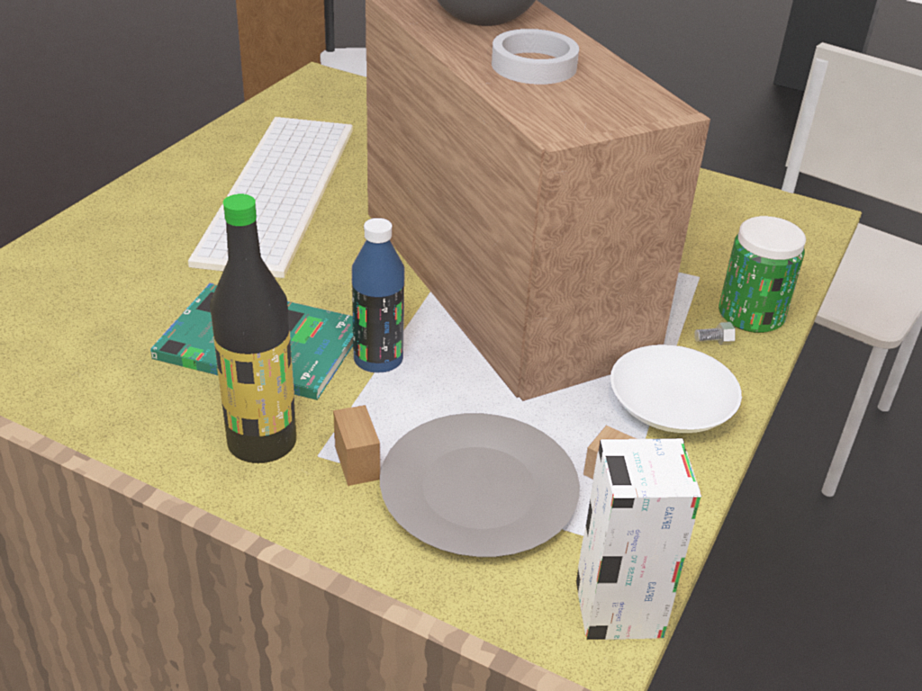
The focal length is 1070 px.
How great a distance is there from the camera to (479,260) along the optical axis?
49.05 inches

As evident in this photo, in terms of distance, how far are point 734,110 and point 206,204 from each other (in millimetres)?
2945

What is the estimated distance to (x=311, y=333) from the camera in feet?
4.27

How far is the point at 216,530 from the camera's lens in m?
0.89

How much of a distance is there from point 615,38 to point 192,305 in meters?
3.60

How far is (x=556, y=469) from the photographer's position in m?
1.14

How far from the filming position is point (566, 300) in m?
1.18

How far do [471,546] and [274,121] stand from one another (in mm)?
951

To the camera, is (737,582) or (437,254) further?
(737,582)

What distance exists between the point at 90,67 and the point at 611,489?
147.90 inches

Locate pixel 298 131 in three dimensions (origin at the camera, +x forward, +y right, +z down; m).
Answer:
(1.714, -0.261, -0.343)

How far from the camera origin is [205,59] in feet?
13.77

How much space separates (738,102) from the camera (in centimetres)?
411.0

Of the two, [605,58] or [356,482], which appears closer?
[356,482]

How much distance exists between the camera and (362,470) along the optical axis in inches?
43.96

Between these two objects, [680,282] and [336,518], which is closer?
[336,518]

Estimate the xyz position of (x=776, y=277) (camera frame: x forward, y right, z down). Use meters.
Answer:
(1.311, 0.387, -0.083)
